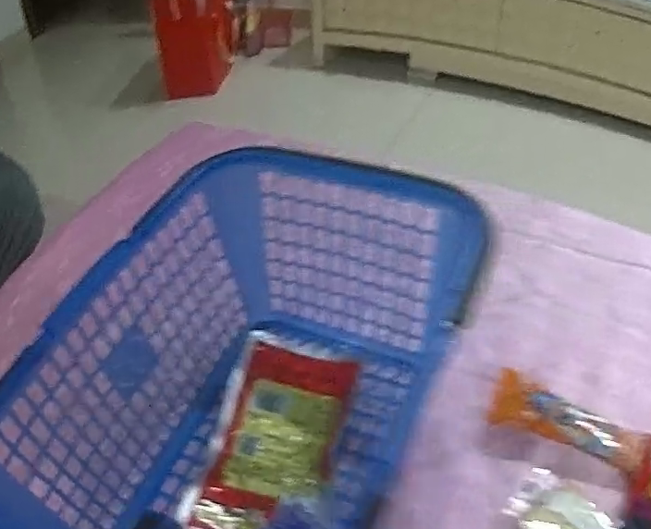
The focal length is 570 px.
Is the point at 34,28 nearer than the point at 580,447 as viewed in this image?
No

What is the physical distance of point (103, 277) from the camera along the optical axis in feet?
0.885

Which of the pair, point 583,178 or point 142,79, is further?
point 142,79

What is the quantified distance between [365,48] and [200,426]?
4.935ft

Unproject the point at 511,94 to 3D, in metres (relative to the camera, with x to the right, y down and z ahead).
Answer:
(0.518, -0.507, 1.527)

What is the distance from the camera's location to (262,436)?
32.2 centimetres

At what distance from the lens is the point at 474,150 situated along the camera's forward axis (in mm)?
1321

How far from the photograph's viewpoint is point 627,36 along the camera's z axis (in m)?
1.226

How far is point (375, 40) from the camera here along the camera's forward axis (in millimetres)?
1581

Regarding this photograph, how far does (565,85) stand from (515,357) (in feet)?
4.270

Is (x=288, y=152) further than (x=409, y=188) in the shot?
Yes

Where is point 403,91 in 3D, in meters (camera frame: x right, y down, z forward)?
(0.210, -0.501, 1.560)

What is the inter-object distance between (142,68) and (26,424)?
191.8 cm

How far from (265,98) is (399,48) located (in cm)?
40.9

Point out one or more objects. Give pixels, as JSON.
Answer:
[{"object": "blue mesh basket", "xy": [101, 327]}]

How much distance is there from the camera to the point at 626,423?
1.017ft

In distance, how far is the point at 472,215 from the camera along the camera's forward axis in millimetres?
275

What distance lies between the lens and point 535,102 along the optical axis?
149.4 centimetres
